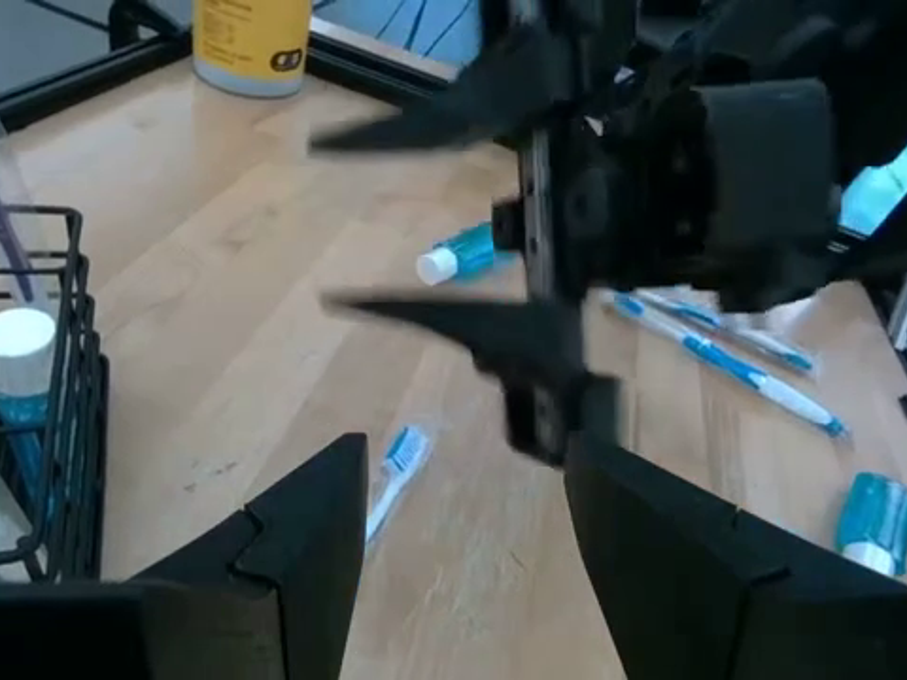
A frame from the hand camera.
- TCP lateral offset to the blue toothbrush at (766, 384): 24 centimeters right
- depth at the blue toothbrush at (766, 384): 43 centimeters
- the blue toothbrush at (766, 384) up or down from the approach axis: down
